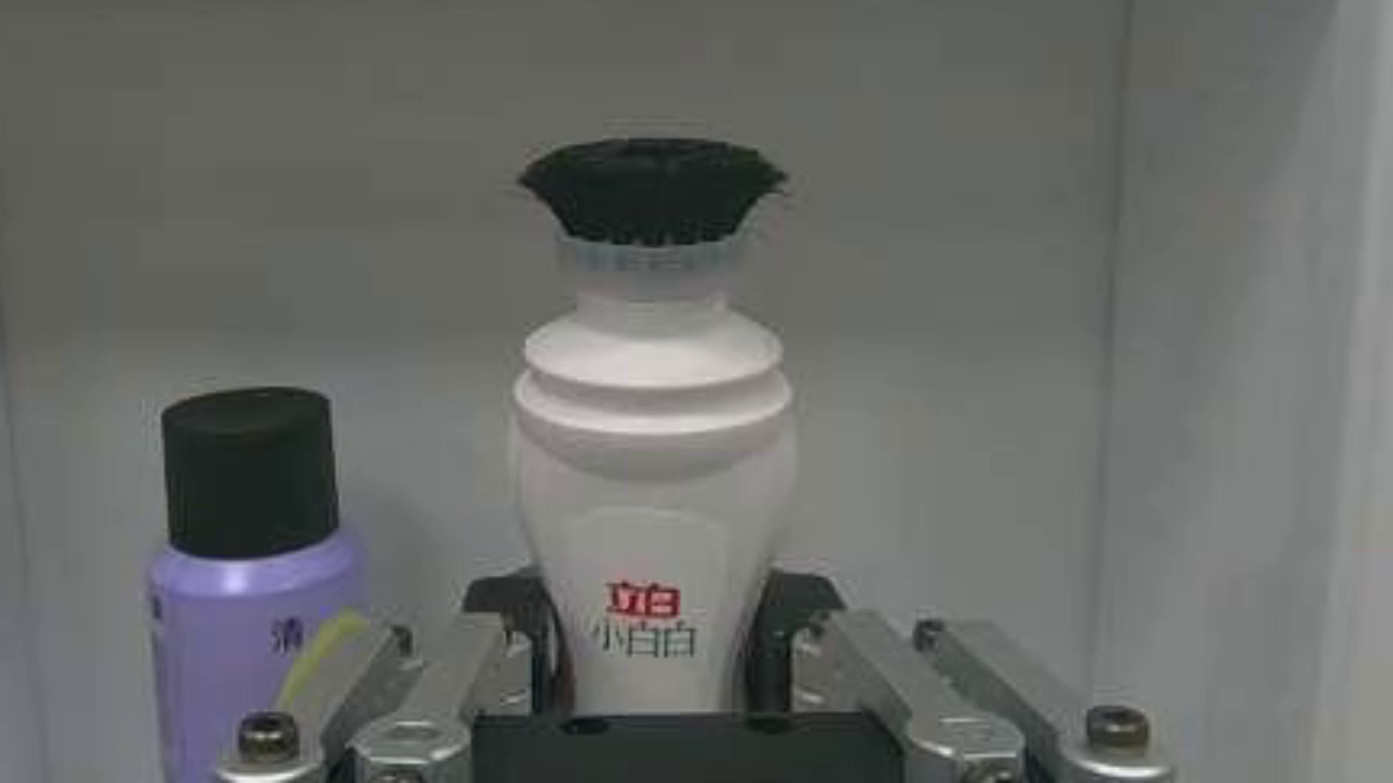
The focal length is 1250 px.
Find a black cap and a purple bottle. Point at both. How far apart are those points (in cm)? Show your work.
Black cap: at (243, 455), depth ≈ 23.8 cm
Purple bottle: at (259, 568), depth ≈ 24.2 cm
Difference in the image plane ≈ 2.3 cm
Depth difference = 24.2 - 23.8 = 0.4 cm
Total distance = sqrt(difference in the image plane^2 + depth difference^2) = sqrt(2.3^2 + 0.4^2) = 2.3 cm
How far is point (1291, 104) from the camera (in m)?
0.188
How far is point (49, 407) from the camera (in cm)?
30.0
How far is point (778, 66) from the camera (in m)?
0.280
